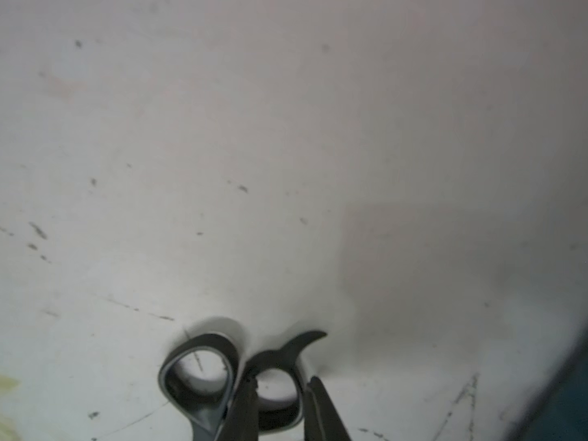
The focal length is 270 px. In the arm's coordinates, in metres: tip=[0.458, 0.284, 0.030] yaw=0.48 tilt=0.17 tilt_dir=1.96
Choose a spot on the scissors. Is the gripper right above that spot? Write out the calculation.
Scissors: pixel (202, 407)
Where the gripper would land: (280, 377)
Error right in the image ≈ -0.030 m
Error up in the image ≈ -0.012 m
Image right, in the arm's axes = (cos(yaw), sin(yaw)) = (cos(0.48), sin(0.48)) = (0.887, 0.462)
Image up, in the arm's axes = (-sin(yaw), cos(yaw)) = (-0.462, 0.887)
Move = error right * image right + error up * image up = -0.030 * (0.887, 0.462) + (-0.012) * (-0.462, 0.887) = (-0.021, -0.025) m
New position = tip + move = (0.458, 0.284) + (-0.021, -0.025) = (0.437, 0.259) m
Distance to move = sqrt((-0.021)^2 + (-0.025)^2) = 0.033 m
Lined up (within 0.02 m)? 0.033 >= 0.02, so no
